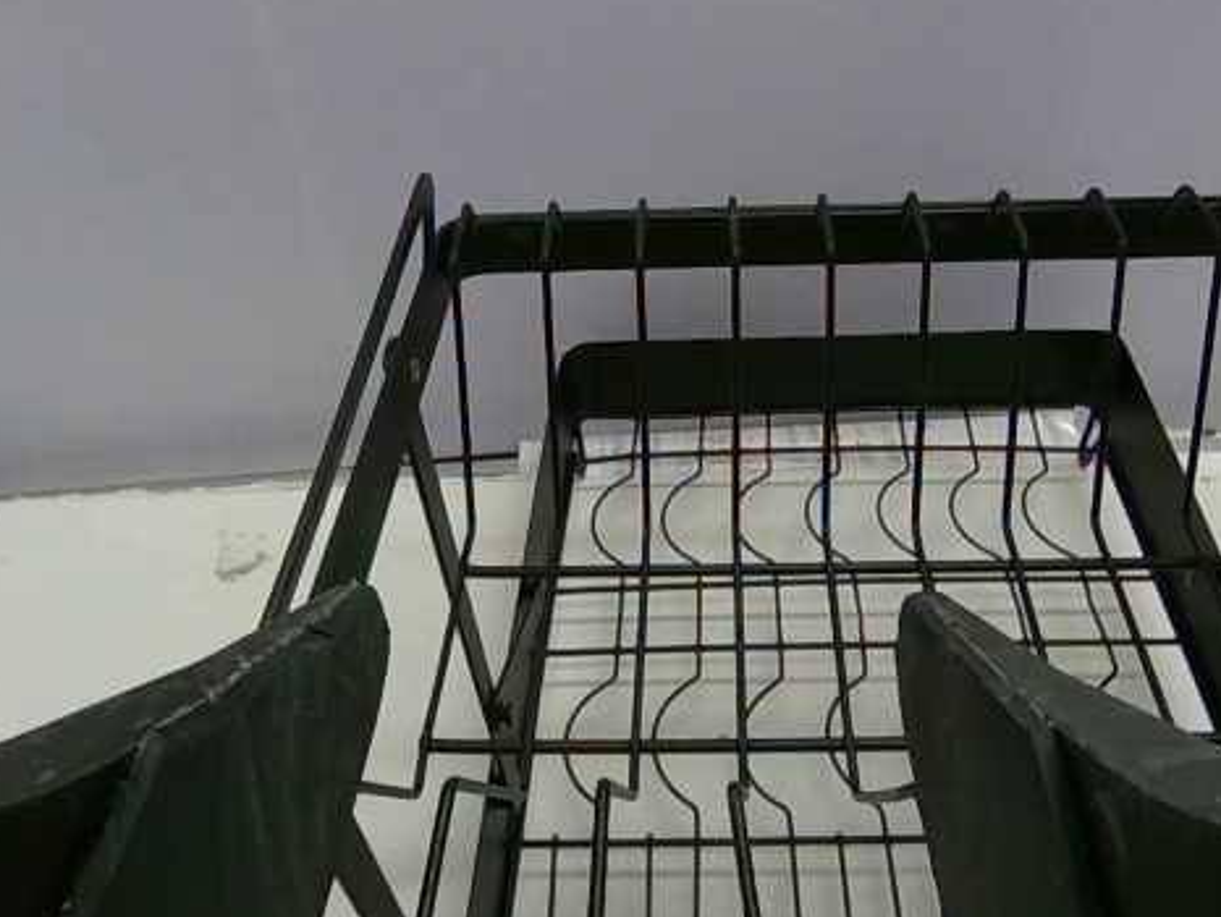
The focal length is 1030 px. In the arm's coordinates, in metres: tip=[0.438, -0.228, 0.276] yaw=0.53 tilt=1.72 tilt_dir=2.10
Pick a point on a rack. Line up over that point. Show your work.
Rack: pixel (672, 913)
Going straight down, the gripper lands: below the image
Gap right in the image ≈ 0.003 m
Gap up in the image ≈ 0.082 m
Image right, in the arm's axes = (cos(yaw), sin(yaw)) = (cos(0.53), sin(0.53)) = (0.863, 0.506)
Image up, in the arm's axes = (-sin(yaw), cos(yaw)) = (-0.506, 0.863)
Move = gap right * image right + gap up * image up = 0.003 * (0.863, 0.506) + 0.082 * (-0.506, 0.863) = (-0.039, 0.072) m
New position = tip + move = (0.438, -0.228) + (-0.039, 0.072) = (0.399, -0.156) m
Distance to move = sqrt((-0.039)^2 + 0.072^2) = 0.082 m
Lined up before the move (within 0.02 m)? 0.082 >= 0.02, so no
